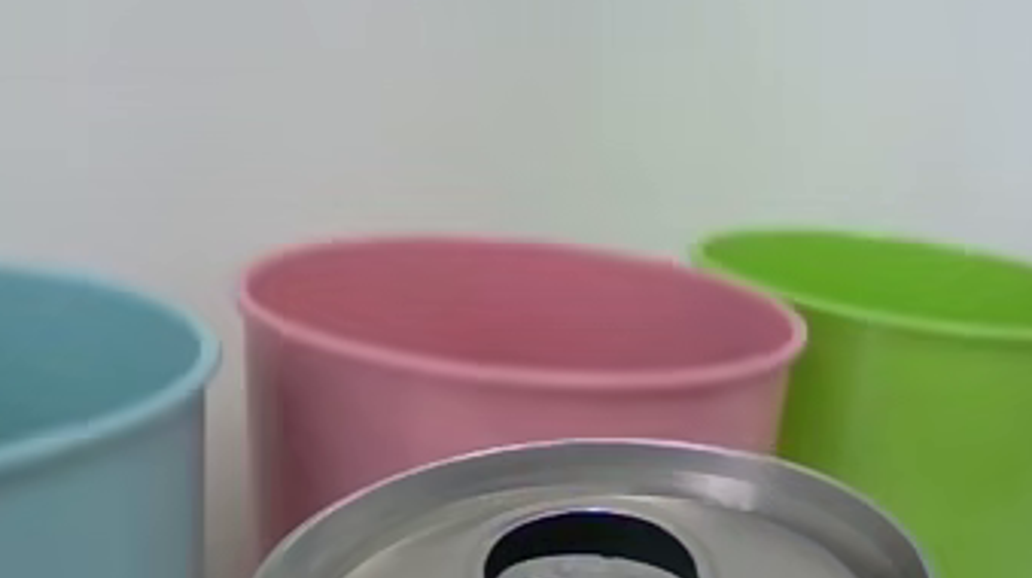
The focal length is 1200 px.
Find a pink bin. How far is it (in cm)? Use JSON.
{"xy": [342, 366], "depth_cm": 28.6}
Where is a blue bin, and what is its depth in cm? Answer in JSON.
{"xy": [47, 482], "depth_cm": 20.9}
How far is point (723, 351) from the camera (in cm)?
38.9
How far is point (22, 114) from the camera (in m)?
0.383
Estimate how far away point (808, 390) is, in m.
0.390
